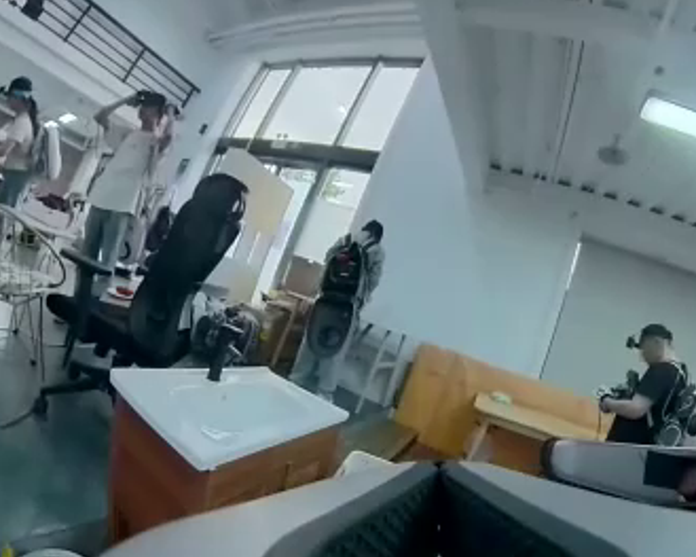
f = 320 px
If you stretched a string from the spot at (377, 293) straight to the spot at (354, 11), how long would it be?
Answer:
~3.89 metres
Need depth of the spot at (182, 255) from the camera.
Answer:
~1.29 metres
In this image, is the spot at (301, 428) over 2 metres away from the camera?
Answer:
no
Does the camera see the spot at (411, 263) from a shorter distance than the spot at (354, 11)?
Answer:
yes
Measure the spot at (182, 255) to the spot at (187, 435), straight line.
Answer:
~0.82 metres
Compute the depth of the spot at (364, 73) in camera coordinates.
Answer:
~4.69 metres
